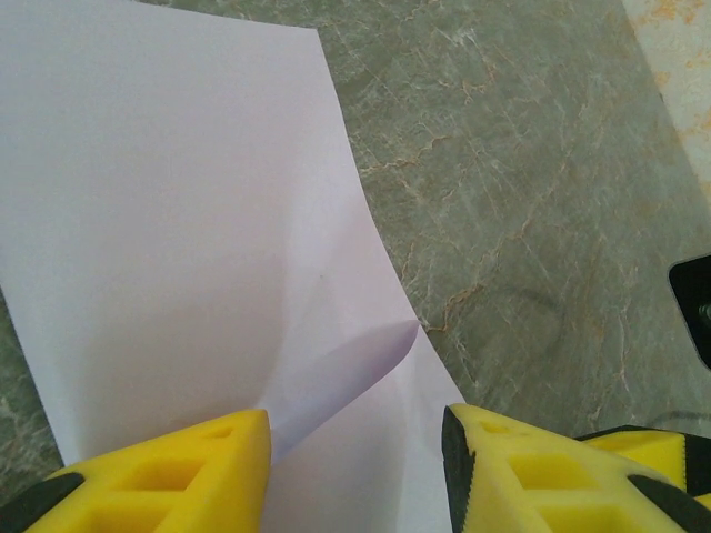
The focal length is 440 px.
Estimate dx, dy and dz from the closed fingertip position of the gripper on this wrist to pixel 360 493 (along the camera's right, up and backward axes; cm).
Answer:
(0.1, -2.1, -1.4)

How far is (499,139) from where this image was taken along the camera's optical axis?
0.210m

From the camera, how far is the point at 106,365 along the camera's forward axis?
0.086 metres

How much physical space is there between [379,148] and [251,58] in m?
0.051

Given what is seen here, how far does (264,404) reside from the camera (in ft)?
0.341

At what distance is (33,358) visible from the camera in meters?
0.080

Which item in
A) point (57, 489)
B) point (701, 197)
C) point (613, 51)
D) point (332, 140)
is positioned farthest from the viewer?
point (701, 197)

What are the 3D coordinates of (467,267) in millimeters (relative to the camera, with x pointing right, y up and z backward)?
(45, 0, -168)

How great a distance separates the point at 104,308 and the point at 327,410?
0.188ft

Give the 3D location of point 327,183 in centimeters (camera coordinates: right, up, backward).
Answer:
(-0.7, 2.6, -13.5)

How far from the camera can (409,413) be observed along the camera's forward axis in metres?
0.127

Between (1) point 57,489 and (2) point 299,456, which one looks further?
(2) point 299,456

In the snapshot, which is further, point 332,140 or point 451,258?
point 451,258

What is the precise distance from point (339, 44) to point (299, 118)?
1.63 inches

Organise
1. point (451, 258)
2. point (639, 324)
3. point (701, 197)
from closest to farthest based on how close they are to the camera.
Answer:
point (451, 258) → point (639, 324) → point (701, 197)

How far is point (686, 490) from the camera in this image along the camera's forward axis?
137mm

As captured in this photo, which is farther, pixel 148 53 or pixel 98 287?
pixel 148 53

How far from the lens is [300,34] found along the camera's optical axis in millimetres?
145

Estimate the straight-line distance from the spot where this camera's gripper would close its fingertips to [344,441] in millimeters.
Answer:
20

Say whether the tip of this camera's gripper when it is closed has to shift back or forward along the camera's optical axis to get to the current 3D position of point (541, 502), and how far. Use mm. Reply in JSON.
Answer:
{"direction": "back", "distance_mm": 36}

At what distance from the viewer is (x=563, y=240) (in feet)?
0.737

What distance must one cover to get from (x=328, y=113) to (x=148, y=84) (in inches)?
2.21

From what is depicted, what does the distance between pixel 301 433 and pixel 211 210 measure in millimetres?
59

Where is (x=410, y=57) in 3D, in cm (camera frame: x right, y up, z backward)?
(2.5, 8.8, -18.2)

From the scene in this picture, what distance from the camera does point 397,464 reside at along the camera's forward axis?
118mm

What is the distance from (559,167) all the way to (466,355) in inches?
5.80

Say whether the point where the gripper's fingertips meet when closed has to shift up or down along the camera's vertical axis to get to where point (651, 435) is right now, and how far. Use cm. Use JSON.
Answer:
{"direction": "down", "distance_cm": 2.2}
